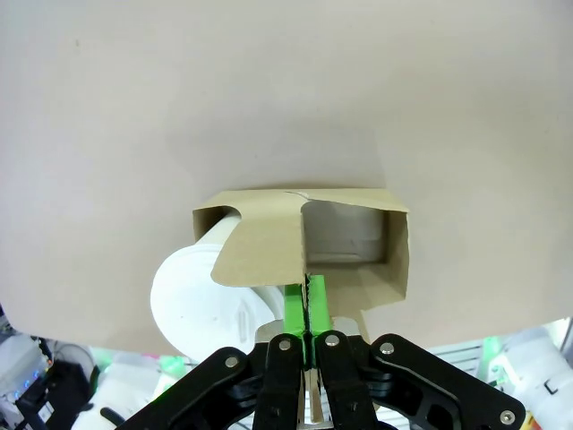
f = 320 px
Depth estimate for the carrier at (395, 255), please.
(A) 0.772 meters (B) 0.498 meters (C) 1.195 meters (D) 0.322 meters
(D)
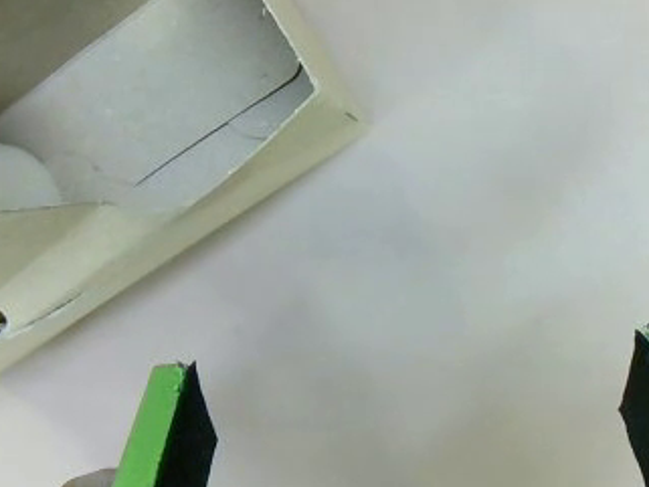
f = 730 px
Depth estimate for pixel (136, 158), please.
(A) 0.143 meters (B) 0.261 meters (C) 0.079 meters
(B)
